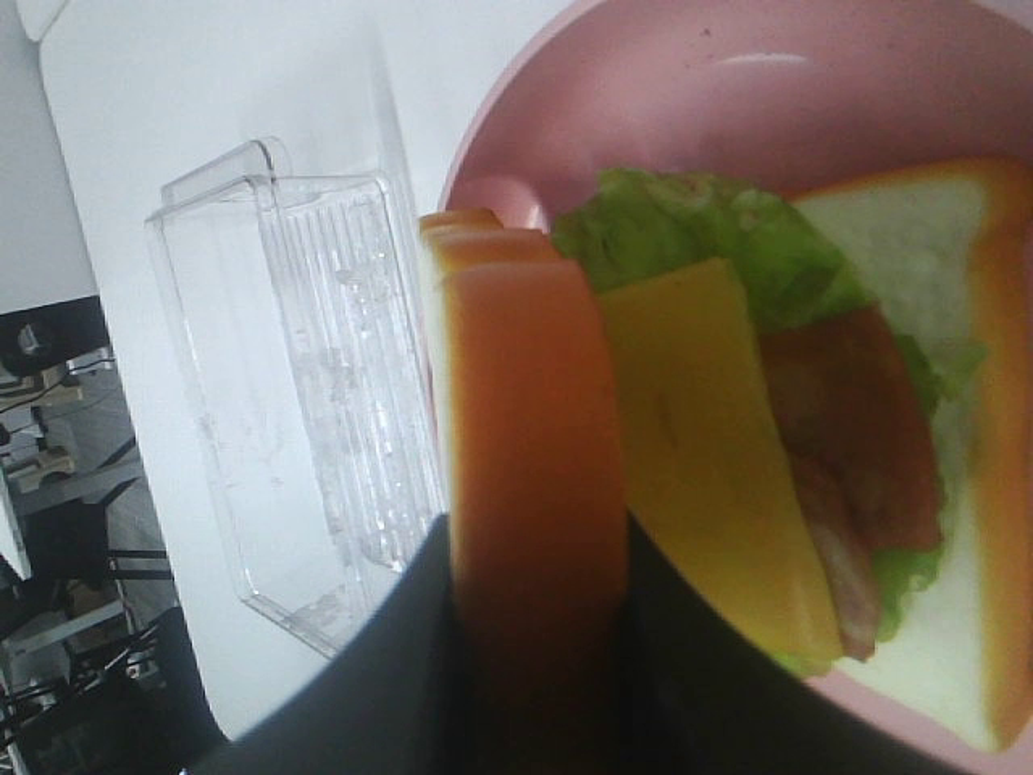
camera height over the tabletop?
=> roughly 16.1 centimeters
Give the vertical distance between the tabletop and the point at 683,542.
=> roughly 3.8 centimeters
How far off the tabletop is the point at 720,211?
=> roughly 3.0 centimeters
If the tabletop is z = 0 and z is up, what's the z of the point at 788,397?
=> roughly 3.4 centimeters
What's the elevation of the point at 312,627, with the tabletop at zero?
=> roughly 4.6 centimeters
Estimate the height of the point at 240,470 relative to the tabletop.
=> roughly 3.5 centimeters
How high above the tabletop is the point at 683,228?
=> roughly 2.9 centimeters
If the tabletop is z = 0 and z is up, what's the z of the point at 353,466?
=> roughly 0.0 centimeters
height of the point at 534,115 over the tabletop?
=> roughly 2.1 centimeters
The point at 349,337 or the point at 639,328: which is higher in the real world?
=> the point at 639,328
